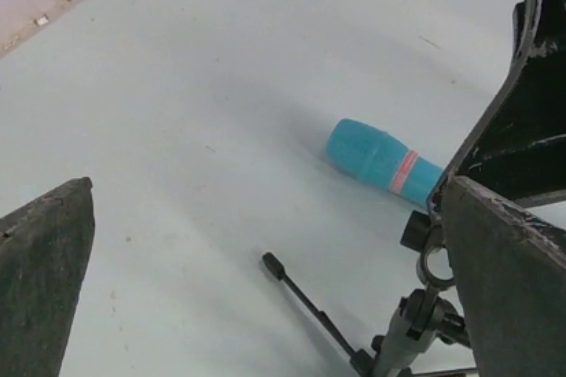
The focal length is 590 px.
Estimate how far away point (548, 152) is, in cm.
24.6
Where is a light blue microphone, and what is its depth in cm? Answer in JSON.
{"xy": [368, 154], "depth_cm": 47.3}
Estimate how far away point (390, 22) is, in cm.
59.9
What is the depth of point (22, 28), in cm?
62.4
